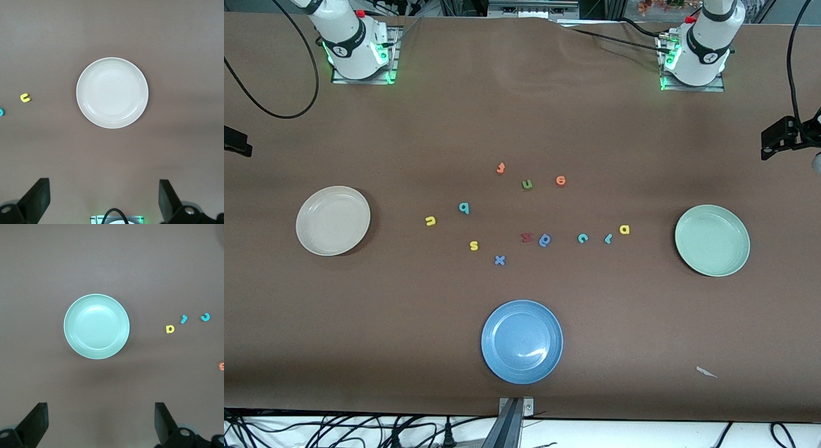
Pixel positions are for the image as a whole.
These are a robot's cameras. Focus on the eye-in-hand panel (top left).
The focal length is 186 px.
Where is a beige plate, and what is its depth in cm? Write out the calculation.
Position in the image: (112, 92)
Edges: (75, 92), (148, 92)
Size in pixels = 148 − 75 = 73 px
Physical size ≈ 20.0 cm
Distance from the camera = focal length × physical size / size in pixels = 186 × 20.0 / 73 = 51.0 cm
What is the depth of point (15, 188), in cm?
64.7
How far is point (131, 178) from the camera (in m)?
0.620
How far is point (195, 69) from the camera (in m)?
0.507
